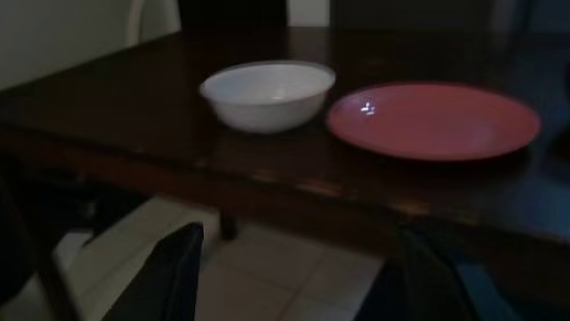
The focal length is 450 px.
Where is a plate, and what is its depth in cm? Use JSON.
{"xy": [390, 114], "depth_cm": 48.4}
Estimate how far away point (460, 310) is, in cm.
7.5
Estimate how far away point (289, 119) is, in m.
0.454
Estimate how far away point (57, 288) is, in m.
0.828
